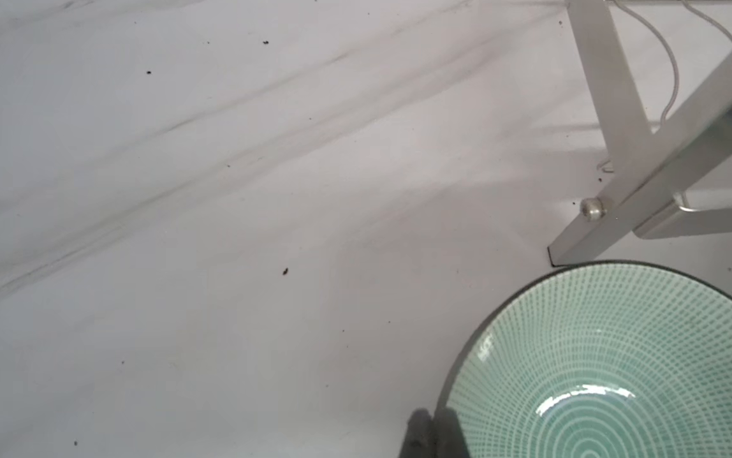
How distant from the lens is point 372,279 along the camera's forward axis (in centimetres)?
20.4

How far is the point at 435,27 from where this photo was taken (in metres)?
0.24

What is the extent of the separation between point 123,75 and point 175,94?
0.101 feet

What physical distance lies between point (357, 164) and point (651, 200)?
13.6cm

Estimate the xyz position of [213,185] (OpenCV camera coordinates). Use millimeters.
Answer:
(-72, -21, 225)

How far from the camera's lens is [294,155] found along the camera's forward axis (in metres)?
0.23

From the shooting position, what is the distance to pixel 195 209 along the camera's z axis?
0.22 metres

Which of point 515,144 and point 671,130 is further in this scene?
point 515,144

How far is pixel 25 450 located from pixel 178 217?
9.8 centimetres

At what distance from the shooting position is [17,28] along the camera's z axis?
0.26m

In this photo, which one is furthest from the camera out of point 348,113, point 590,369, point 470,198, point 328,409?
point 348,113

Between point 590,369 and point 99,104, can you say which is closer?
point 590,369

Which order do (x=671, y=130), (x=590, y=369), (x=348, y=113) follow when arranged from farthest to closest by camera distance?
(x=348, y=113)
(x=590, y=369)
(x=671, y=130)

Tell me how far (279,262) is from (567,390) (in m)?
0.13

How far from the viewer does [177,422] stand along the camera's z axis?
19.4 cm

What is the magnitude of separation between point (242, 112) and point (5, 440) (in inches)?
6.18

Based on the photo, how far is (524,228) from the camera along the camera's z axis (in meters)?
0.20

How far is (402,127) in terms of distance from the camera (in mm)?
226

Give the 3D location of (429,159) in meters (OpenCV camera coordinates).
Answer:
(0.034, -0.034, 0.219)

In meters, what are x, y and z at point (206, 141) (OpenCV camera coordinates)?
(-0.079, -0.043, 0.233)

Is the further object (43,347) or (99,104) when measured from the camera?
(99,104)

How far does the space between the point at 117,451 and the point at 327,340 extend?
0.09m

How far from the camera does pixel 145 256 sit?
0.711 feet
